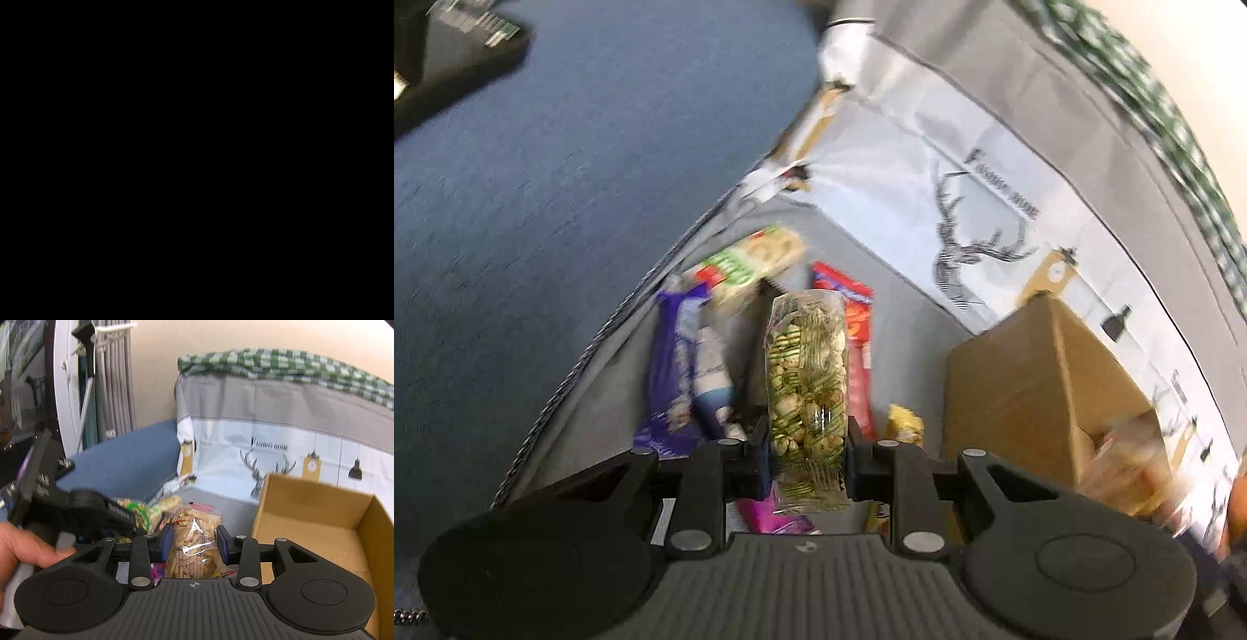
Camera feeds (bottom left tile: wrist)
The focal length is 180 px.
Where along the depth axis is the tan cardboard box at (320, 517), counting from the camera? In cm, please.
35.2 cm

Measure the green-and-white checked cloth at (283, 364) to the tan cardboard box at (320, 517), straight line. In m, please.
0.493 m

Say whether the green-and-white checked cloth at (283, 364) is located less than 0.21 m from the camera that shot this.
No

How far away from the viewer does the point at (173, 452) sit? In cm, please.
55.0 cm

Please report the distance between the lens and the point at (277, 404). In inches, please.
20.5 in

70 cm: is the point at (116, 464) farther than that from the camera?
No

